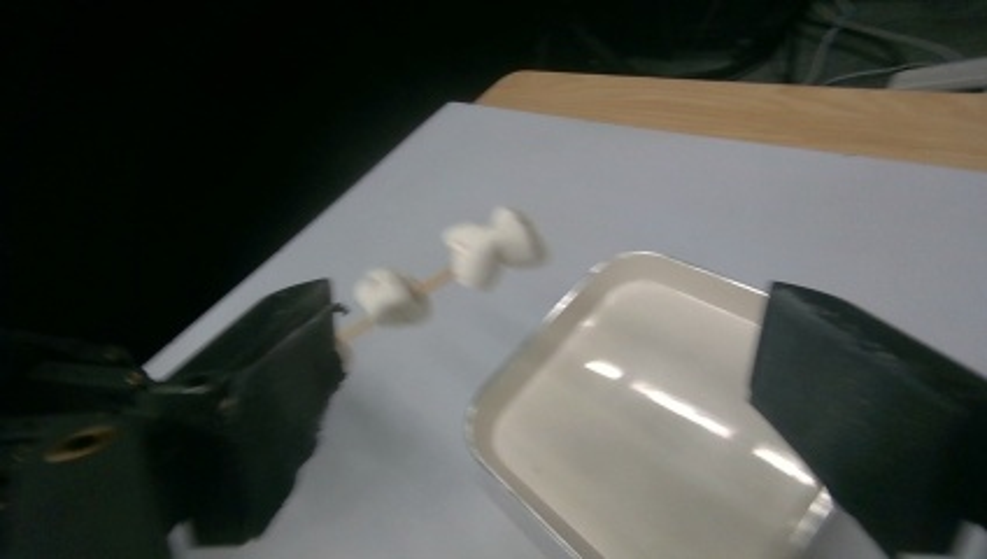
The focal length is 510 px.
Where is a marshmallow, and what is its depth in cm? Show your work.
Location: (392, 299)
Edges: (371, 318), (409, 280)
Apparent span = sqrt((409 - 371)^2 + (318 - 280)^2) = 54 px
Physical span ≈ 1.7 cm
Distance from the camera = focal length * physical span / apparent span = 510 * 1.7 / 54 = 16.1 cm
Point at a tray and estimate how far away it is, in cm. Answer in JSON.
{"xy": [618, 432], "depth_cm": 24.5}
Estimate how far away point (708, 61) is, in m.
1.462
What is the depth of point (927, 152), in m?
0.304
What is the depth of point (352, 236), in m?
0.465
